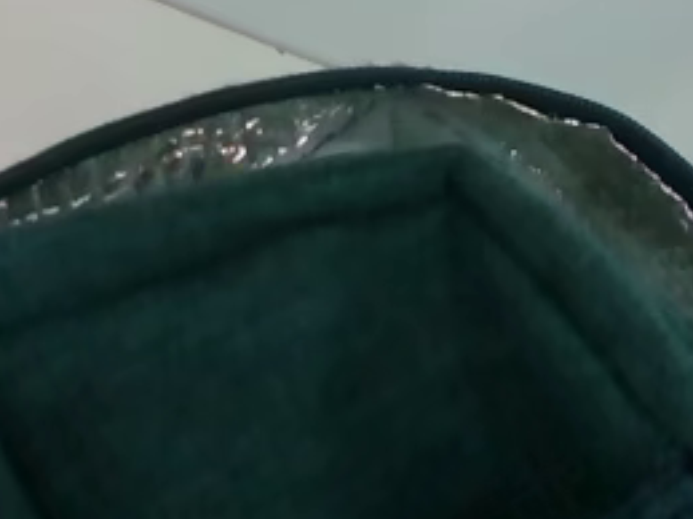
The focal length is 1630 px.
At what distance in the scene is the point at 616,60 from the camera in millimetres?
671

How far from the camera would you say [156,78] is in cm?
53.0

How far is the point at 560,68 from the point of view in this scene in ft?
2.18

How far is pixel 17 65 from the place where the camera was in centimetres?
47.9

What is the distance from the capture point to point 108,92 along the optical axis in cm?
50.8

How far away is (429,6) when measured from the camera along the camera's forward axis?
0.59 metres

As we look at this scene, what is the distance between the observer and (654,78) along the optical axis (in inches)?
27.40

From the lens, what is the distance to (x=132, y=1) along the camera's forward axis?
0.54 metres

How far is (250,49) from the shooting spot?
1.910 feet
